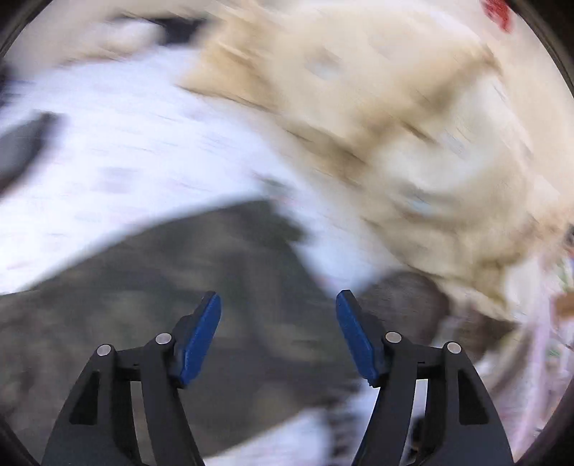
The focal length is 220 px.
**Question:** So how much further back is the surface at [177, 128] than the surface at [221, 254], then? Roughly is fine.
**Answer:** 80 mm

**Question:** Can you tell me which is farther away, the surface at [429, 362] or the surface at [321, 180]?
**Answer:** the surface at [321, 180]

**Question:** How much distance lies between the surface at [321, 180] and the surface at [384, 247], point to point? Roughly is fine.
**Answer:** 170 mm

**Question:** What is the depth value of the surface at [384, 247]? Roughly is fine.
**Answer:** 366 mm

